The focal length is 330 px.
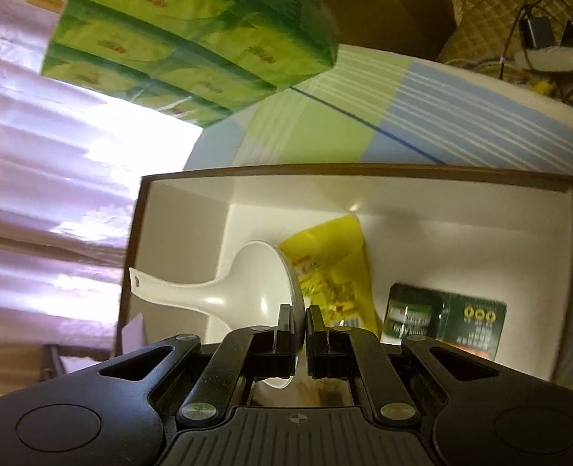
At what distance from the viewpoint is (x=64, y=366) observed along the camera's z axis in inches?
46.81

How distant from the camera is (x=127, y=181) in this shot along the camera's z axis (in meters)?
1.292

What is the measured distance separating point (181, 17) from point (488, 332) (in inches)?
13.72

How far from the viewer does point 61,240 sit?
1.144m

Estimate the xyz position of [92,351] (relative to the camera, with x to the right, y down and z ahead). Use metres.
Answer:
(-0.990, 0.601, 1.454)

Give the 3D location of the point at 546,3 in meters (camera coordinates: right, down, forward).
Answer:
(0.461, -0.413, 0.362)

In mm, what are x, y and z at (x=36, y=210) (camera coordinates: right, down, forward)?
(-968, -83, 1052)

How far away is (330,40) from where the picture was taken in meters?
0.313

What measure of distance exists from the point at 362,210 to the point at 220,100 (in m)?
0.251

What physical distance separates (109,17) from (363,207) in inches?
11.16

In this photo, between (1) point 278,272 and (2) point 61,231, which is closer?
(1) point 278,272

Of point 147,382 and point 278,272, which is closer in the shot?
point 147,382

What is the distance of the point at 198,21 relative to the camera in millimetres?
254

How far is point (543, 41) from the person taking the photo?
375mm

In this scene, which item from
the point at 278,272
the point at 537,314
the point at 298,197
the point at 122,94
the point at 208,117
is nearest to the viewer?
the point at 278,272

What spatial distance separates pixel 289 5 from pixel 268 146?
16.0 cm

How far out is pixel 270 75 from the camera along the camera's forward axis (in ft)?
1.135

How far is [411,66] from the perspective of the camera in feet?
0.860

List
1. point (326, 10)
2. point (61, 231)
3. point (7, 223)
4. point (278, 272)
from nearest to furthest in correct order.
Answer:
point (278, 272), point (326, 10), point (7, 223), point (61, 231)

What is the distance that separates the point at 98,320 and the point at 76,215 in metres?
0.564

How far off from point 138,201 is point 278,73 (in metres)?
0.200

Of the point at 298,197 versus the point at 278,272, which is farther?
the point at 298,197

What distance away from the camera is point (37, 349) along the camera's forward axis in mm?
1291
